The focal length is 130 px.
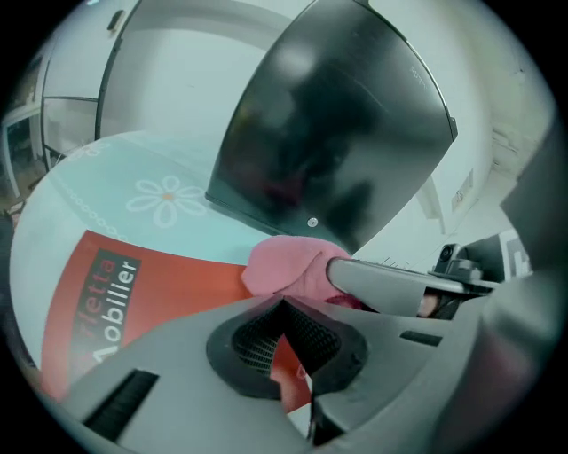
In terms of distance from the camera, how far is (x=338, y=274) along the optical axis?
0.101 m

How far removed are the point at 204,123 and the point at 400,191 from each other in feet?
2.998

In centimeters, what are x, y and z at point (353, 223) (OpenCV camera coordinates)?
(15.3, -0.9, 27.4)

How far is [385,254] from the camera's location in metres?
1.547

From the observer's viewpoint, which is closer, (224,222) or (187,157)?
(224,222)

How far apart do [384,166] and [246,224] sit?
0.289 meters

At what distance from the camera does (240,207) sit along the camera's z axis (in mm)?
239

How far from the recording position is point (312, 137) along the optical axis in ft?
0.559

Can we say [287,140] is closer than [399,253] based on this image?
Yes

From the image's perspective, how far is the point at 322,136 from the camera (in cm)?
16.9

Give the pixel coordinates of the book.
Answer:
(106, 292)

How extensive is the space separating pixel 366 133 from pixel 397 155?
81mm

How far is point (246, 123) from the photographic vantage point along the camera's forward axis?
0.513ft

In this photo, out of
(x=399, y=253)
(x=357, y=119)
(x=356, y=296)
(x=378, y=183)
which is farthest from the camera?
(x=399, y=253)

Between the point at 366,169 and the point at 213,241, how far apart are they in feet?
0.930

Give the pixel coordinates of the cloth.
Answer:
[284, 267]

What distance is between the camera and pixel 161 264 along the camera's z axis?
10.4 centimetres

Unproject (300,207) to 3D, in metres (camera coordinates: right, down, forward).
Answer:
(0.031, -0.036, 0.242)

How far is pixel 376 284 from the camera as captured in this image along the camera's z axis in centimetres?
7.5
